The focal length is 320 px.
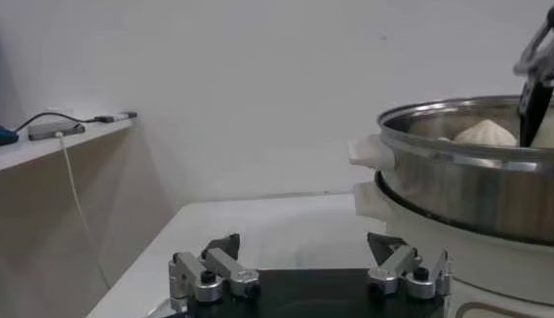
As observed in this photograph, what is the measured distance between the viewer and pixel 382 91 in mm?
653

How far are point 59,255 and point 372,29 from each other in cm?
95.3

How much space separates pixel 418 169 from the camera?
28.4 cm

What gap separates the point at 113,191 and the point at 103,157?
0.09 m

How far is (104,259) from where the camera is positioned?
33.42 inches

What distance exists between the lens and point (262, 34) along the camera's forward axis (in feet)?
2.14

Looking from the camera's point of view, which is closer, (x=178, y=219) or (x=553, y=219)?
(x=553, y=219)

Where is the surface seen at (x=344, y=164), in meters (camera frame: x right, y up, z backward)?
(0.150, -0.012, -0.706)

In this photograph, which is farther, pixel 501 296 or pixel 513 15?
pixel 513 15

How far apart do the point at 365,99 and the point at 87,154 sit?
65.0 centimetres

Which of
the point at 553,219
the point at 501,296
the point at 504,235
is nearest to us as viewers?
the point at 553,219

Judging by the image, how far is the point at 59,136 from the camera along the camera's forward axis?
0.54m

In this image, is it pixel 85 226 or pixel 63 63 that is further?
pixel 85 226

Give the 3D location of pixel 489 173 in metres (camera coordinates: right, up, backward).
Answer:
(0.158, -0.011, -0.231)

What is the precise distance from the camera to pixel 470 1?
0.59m

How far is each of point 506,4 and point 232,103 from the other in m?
0.56

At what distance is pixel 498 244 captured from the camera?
242mm

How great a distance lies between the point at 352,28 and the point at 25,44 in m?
0.70

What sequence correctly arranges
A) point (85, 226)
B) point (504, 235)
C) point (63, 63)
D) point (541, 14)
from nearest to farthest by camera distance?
point (504, 235), point (541, 14), point (63, 63), point (85, 226)

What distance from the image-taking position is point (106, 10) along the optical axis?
26.59 inches

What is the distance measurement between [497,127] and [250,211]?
468 mm

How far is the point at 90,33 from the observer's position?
693 mm

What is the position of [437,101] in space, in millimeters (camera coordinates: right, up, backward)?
(228, 81, -448)
